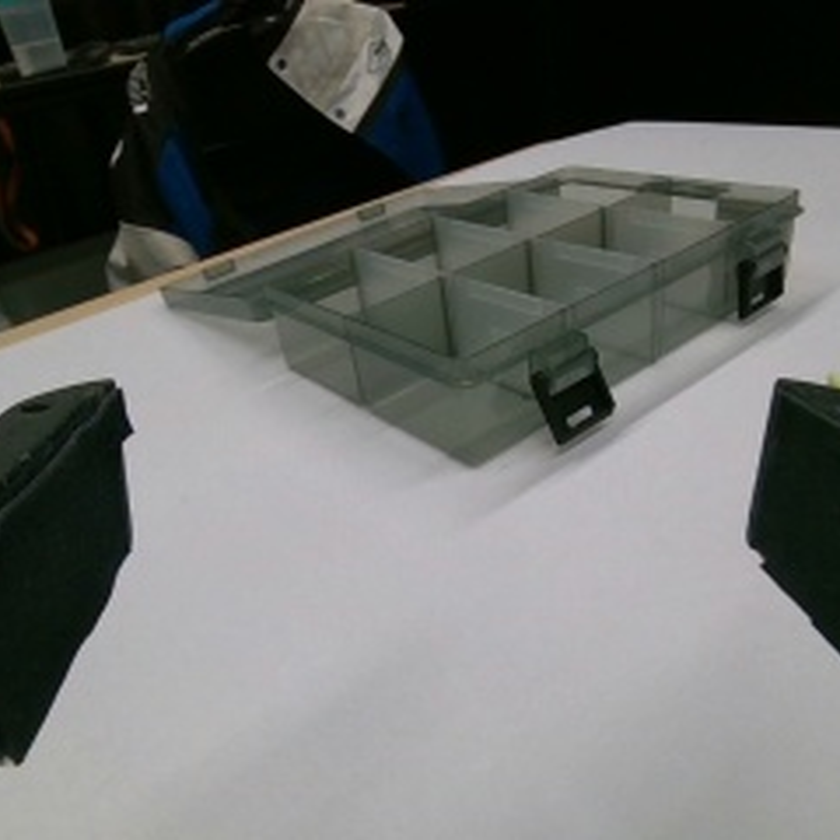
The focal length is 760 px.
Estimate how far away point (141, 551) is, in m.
0.239
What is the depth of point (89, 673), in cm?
19.7
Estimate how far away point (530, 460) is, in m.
0.253
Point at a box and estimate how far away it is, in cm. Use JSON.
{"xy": [467, 302], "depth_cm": 29.4}
